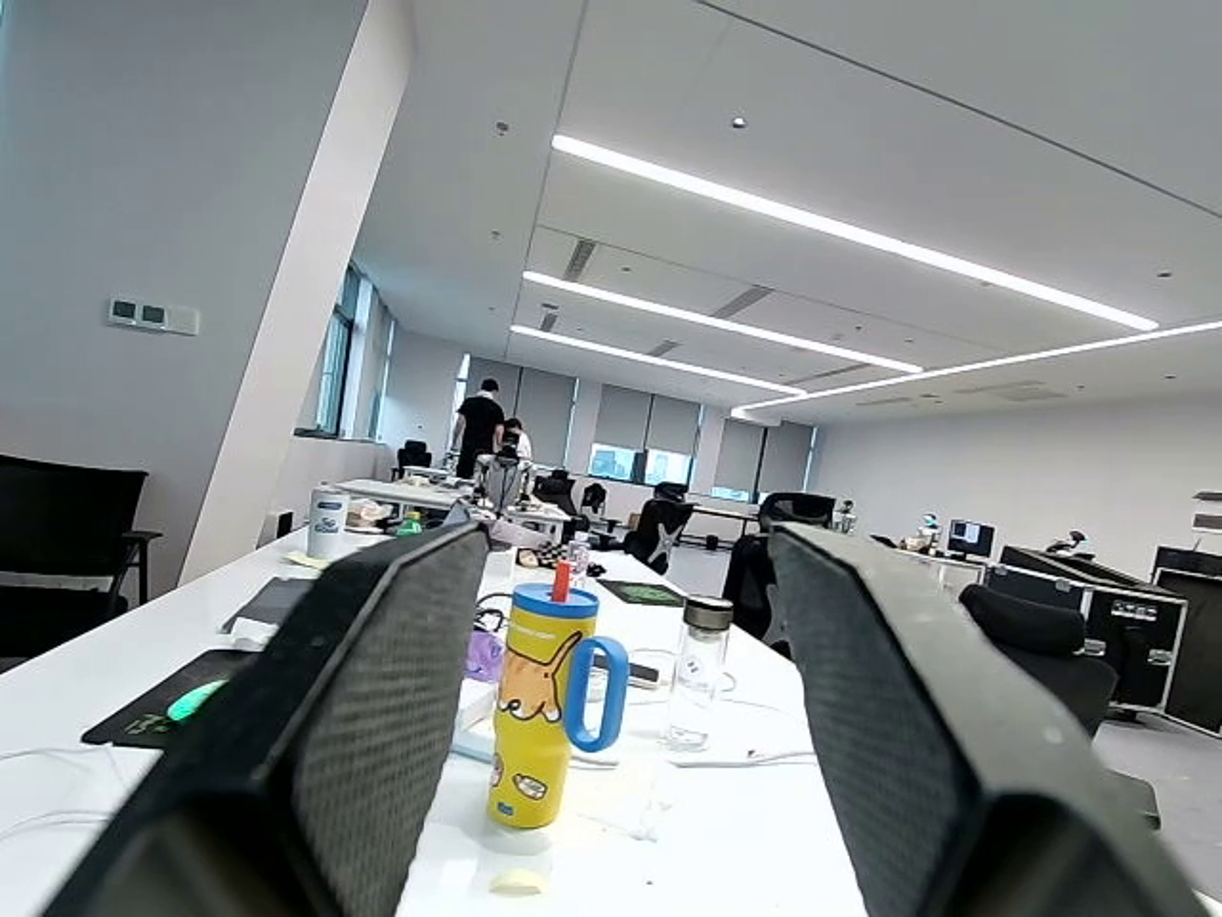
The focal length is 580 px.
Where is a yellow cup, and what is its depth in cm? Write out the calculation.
Position in the image: (548, 644)
Endpoints: (499, 701), (621, 719)
Size in the image = √((621 − 499)² + (719 − 701)²) = 123 px
Actual size ≈ 11.3 cm
Depth = focal length × actual size ÷ size in the image = 580 × 11.3 ÷ 123 = 53.3 cm
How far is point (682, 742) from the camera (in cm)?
72.5
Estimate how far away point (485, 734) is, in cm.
62.9
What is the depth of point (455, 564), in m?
0.09
